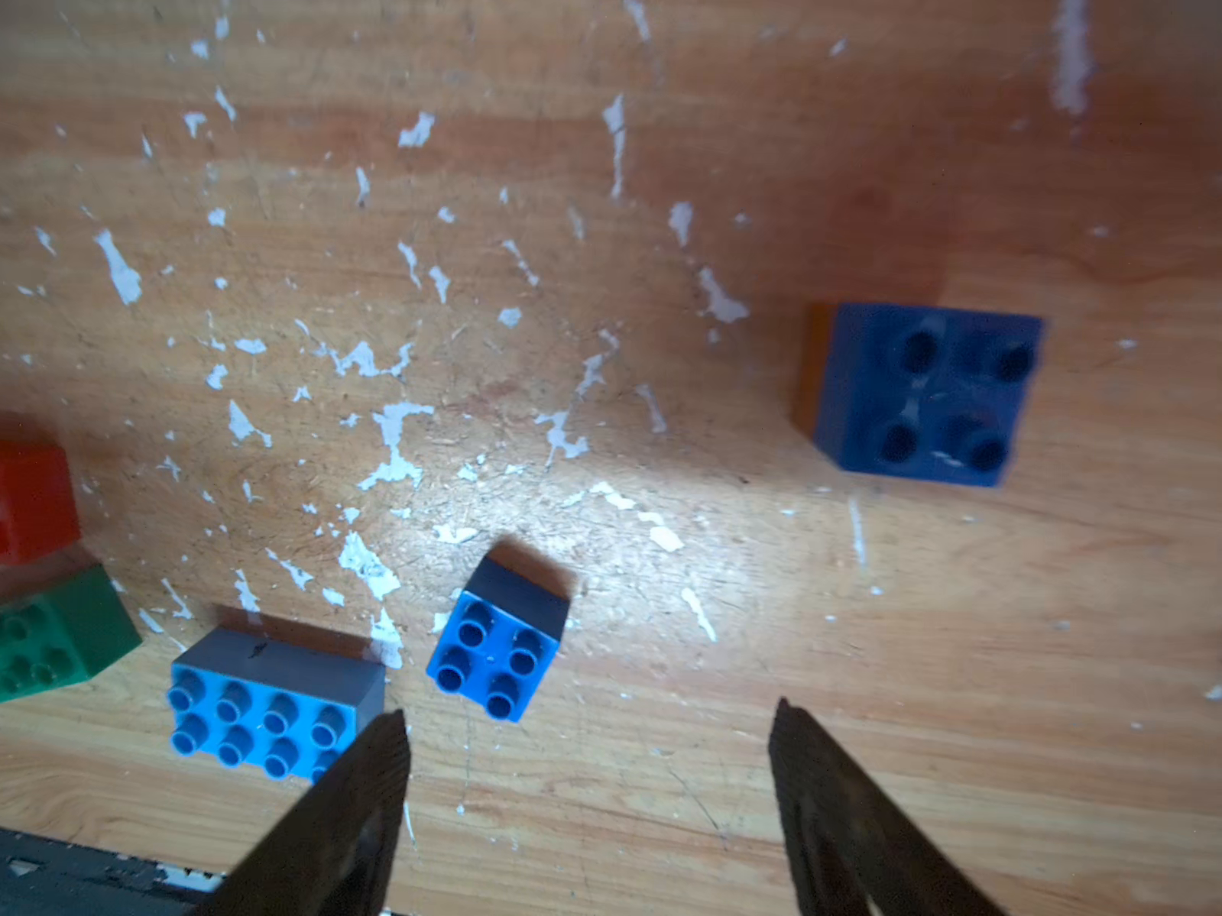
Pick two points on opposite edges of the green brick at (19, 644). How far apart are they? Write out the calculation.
Actual size ≈ 3.2 cm
Edge pixels: (4, 604), (37, 693)
Apparent size = sqrt((37 - 4)^2 + (693 - 604)^2) = 95 px
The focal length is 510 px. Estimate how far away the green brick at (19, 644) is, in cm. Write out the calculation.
Distance from the camera = focal length * actual size / apparent size = 510 * 3.2 / 95 = 17.2 cm
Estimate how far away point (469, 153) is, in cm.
13.6
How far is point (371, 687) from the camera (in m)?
0.173
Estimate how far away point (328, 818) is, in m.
0.070
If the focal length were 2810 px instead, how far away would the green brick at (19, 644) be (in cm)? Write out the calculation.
Distance from the camera = focal length * actual size / apparent size = 2810 * 3.2 / 95 = 94.7 cm
